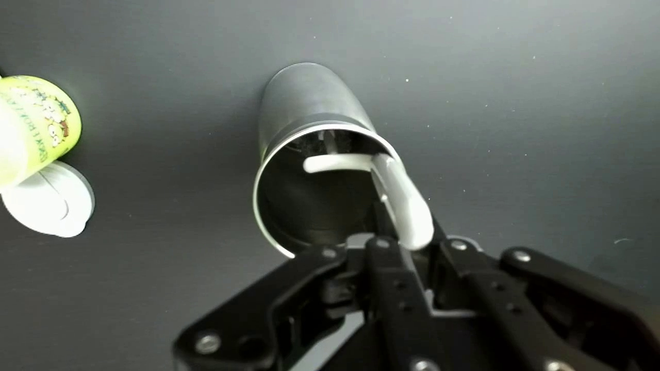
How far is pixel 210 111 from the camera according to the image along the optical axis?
400mm

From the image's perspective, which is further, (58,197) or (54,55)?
(58,197)

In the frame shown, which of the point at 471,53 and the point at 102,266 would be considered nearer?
the point at 471,53

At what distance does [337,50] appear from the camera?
1.284 feet

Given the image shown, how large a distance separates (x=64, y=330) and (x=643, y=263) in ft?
2.703

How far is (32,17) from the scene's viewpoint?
34.7 cm

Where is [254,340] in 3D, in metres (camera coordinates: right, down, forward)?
(-0.018, 0.035, 0.086)

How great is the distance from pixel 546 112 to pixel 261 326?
18.38 inches

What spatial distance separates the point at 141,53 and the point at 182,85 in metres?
0.047

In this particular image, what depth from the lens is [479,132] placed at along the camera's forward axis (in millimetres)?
449

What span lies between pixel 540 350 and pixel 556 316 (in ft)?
0.156

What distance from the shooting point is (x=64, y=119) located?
1.180 feet

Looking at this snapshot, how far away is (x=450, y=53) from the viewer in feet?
1.336

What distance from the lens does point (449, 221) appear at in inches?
19.51

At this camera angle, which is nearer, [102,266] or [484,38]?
[484,38]

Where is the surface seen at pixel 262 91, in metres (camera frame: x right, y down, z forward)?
(-0.073, -0.101, 0.398)

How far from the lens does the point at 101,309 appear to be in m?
0.485

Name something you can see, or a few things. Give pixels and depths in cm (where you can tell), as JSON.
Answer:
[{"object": "short white bar", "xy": [337, 163]}, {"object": "white lid", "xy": [52, 198], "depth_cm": 40.2}, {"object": "utensil", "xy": [404, 206], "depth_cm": 15.0}]
